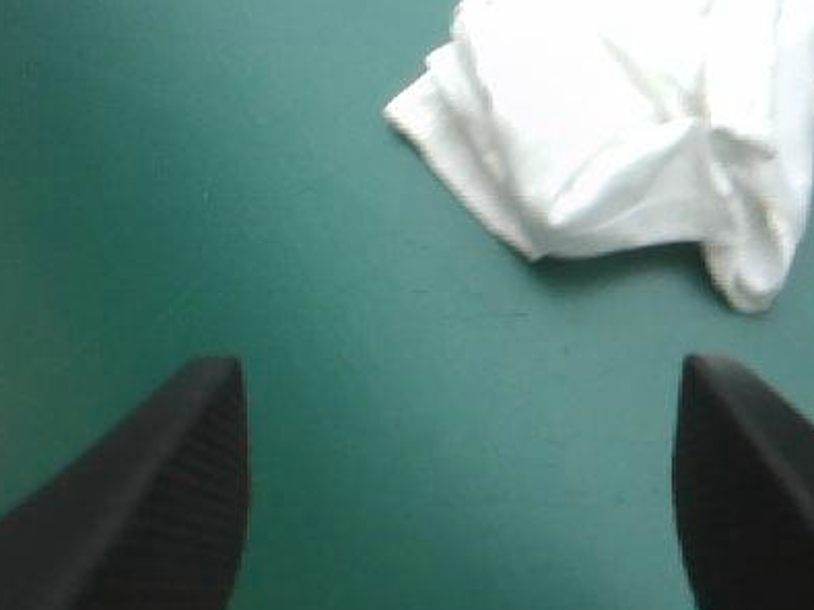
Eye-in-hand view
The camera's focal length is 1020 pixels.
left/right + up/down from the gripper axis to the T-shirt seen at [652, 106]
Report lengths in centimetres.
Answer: Go 8.8 centimetres to the right and 6.6 centimetres down.
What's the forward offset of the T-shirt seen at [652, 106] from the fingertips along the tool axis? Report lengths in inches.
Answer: Roughly 13.0 inches ahead of the tips.
